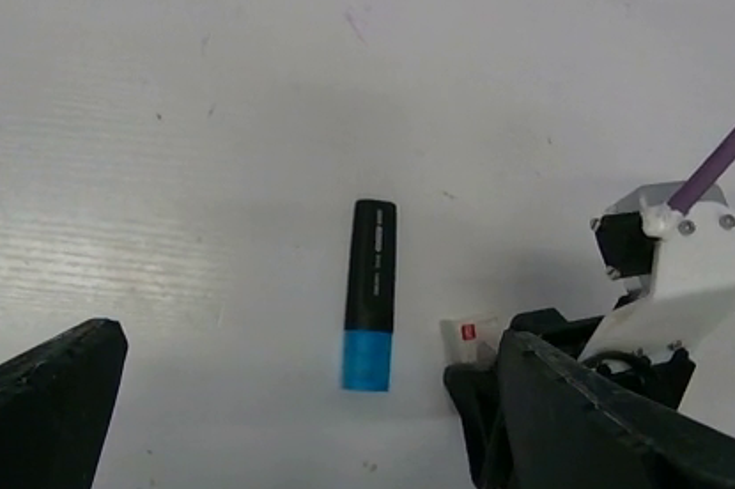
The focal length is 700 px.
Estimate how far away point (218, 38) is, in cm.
38.5
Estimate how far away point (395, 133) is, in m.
0.40
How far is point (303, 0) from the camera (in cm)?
39.8
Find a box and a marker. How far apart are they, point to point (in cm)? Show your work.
Box: pixel (468, 341), depth ≈ 39.9 cm
Marker: pixel (371, 294), depth ≈ 37.7 cm
Gap in the image plane ≈ 6.3 cm
Depth gap = 39.9 - 37.7 = 2.2 cm
Total distance = sqrt(gap in the image plane^2 + depth gap^2) = sqrt(6.3^2 + 2.2^2) = 6.7 cm
